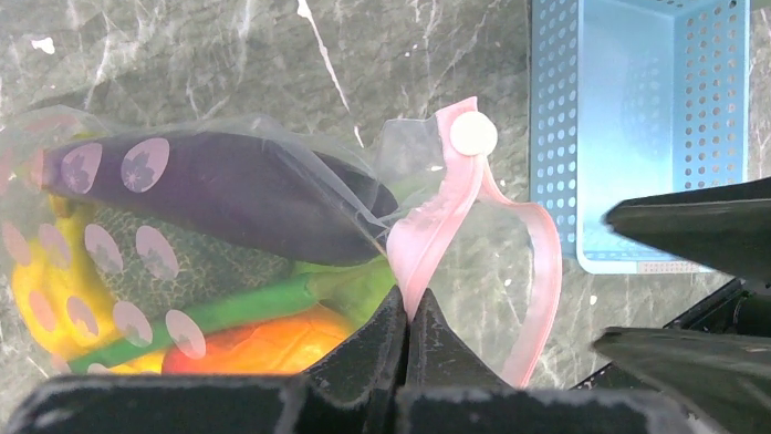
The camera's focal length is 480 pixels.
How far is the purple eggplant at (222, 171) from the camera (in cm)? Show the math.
True size ≈ 4.5 cm
Edge pixels: (207, 234), (232, 134)
Size in the image = √((232 - 207)² + (234 - 134)²) = 103 px
Distance = focal length × true size / size in the image = 480 × 4.5 / 103 = 21.0 cm
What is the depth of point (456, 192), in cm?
16.1
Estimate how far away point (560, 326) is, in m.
0.485
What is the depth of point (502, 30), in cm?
45.3
